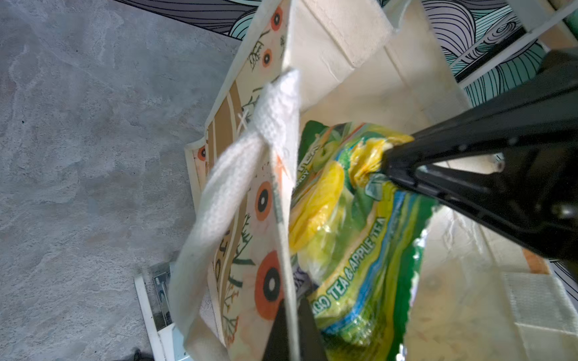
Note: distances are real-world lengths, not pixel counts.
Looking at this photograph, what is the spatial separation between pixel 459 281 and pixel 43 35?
0.60 metres

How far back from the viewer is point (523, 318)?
18.2 centimetres

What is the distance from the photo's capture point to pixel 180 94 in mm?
385

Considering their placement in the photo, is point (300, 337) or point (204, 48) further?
point (204, 48)

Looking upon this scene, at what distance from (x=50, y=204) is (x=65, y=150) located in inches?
2.61

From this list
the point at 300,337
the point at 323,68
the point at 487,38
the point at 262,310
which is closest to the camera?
the point at 300,337

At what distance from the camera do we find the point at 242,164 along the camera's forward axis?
0.09 metres

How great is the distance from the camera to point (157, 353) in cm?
23.9

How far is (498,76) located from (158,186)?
0.95 meters

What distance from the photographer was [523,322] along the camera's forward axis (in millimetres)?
182

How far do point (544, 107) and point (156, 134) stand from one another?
1.308ft

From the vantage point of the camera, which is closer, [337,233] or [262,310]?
[262,310]

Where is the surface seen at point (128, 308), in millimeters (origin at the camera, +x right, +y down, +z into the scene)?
(-184, 137, 259)

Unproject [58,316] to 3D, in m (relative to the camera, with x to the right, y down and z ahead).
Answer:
(-0.240, 0.132, 0.235)

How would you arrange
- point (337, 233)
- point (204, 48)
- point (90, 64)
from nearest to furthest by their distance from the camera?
point (337, 233)
point (90, 64)
point (204, 48)

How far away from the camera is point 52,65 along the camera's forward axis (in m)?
0.32

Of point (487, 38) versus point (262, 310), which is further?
point (487, 38)

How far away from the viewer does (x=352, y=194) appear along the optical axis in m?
0.12

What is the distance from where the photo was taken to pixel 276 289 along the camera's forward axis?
82mm

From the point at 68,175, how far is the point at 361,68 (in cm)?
35.6

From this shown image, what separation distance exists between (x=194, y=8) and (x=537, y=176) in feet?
1.84

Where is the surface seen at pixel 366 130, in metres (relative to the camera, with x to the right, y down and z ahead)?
(0.043, -0.026, 0.124)

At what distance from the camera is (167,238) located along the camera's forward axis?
30.1 centimetres
